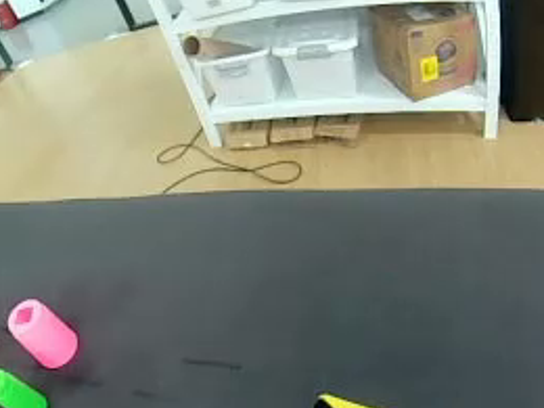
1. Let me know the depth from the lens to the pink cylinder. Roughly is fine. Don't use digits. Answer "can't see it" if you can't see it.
thirty centimetres
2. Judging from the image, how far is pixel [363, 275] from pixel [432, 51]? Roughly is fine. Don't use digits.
one hundred twenty-three centimetres
